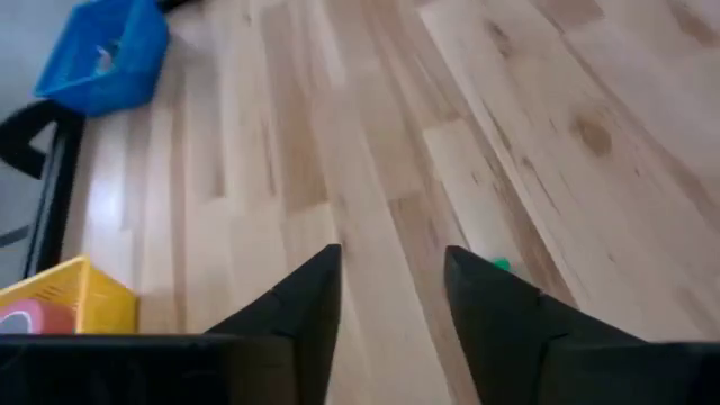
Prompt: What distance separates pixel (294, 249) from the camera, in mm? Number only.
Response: 283

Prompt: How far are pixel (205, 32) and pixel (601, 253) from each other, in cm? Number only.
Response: 48

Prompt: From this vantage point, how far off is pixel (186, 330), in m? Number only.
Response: 0.28

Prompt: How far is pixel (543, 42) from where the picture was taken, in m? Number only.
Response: 0.30

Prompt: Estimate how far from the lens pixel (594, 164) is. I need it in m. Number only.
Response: 0.25

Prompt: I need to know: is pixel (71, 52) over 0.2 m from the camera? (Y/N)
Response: Y.

